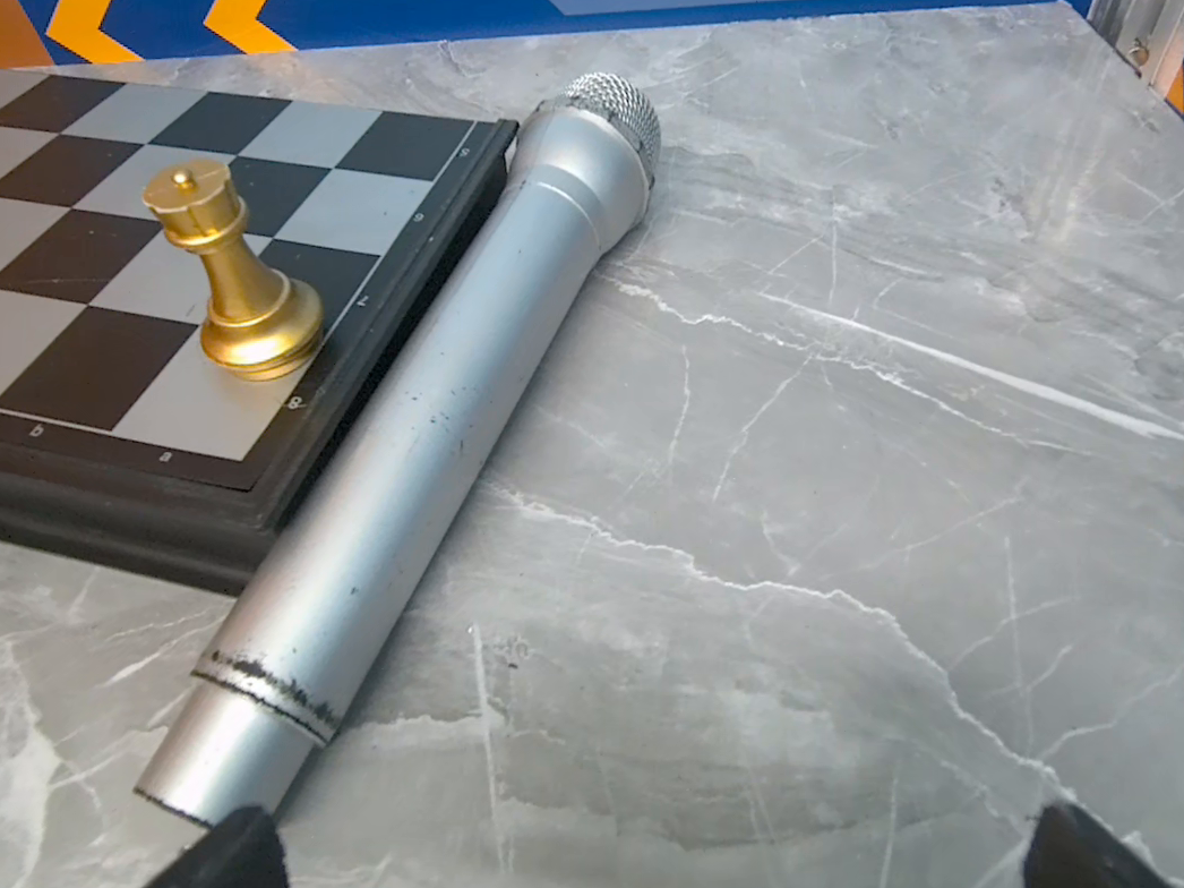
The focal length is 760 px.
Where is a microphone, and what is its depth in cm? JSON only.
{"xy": [282, 672], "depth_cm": 15.1}
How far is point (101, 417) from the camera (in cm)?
18.4
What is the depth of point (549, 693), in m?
0.175
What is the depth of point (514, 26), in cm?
41.9
